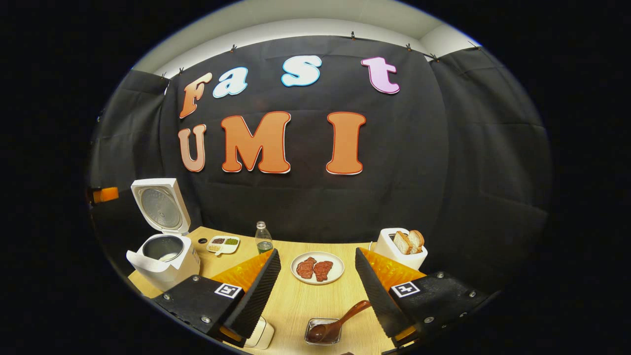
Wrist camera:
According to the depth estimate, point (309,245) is 672 millimetres from the camera.
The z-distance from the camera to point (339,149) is 635 millimetres.
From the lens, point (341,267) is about 487 millimetres away.
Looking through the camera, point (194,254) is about 378 millimetres away.
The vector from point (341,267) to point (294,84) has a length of 865 millimetres.
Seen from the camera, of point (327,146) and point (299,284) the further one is point (327,146).
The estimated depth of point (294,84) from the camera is 569 millimetres.
